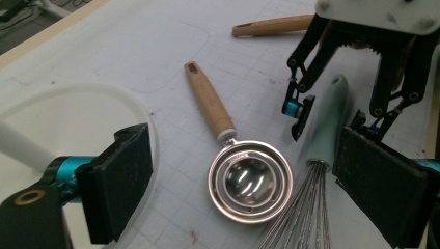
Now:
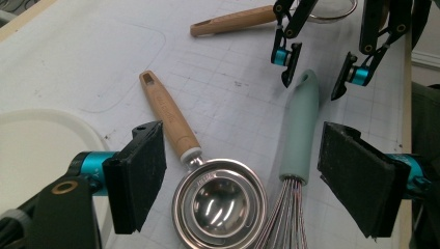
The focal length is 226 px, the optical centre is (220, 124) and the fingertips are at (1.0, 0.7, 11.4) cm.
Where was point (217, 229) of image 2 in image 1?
[247, 199]
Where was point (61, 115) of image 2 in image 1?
[116, 91]
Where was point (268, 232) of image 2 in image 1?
[290, 209]
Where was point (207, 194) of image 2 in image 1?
[239, 168]
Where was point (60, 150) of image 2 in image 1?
[114, 121]
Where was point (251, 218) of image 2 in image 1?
[277, 194]
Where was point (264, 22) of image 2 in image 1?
[300, 29]
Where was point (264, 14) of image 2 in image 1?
[301, 22]
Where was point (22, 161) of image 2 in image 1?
[82, 125]
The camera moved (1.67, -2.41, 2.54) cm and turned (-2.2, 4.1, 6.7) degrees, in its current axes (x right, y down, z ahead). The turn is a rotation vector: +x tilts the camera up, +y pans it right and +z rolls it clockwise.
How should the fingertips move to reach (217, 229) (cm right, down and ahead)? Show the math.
Same point in image 1: (247, 199)
Lens distortion: small
Without the rotation = (247, 199) rotated by (2.2, -4.1, -6.7) degrees = (238, 186)
Disparity in y = 186 - 229 = -43 px
Pixels from centre = 186 - 124 = 62 px
Depth = (focal length * move down - pixels from centre * move ahead) / disparity = (226 * (-2.41) - 62 * 2.54) / (-43) = (-544.66 - 157.48) / (-43) = -702.14 / (-43) = 16.3 cm
Right of the camera = (x - centre x) * depth / focal length = (217 - 220) * 16.3 / 226 = -0.2 cm
Down from the camera = (y - centre y) * depth / focal length = (229 - 124) * 16.3 / 226 = 7.6 cm
From the fingertips = (right, down, depth) - fingertips = (-0.2, 7.6, 16.3) - (1.0, 0.7, 11.4) = (-1.2, 6.9, 4.9) cm
Between the fingers? no
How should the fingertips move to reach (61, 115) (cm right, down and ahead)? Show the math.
Same point in image 1: (116, 91)
Lens distortion: small
Without the rotation = (116, 91) rotated by (2.2, -4.1, -6.7) degrees = (91, 95)
Disparity in x = 91 - 61 = 30 px
Pixels from centre = 91 - 220 = -129 px
Depth = (focal length * move right - pixels from centre * move ahead) / disparity = (226 * 1.67 - (-129) * 2.54) / 30 = (377.42 - (-327.66)) / 30 = 705.08 / 30 = 23.5 cm
Right of the camera ≈ -16.7 cm
Down from the camera ≈ -0.9 cm
From the fingertips = (right, down, depth) - fingertips = (-16.7, -0.9, 23.5) - (1.0, 0.7, 11.4) = (-17.7, -1.6, 12.1) cm
Between the fingers? no
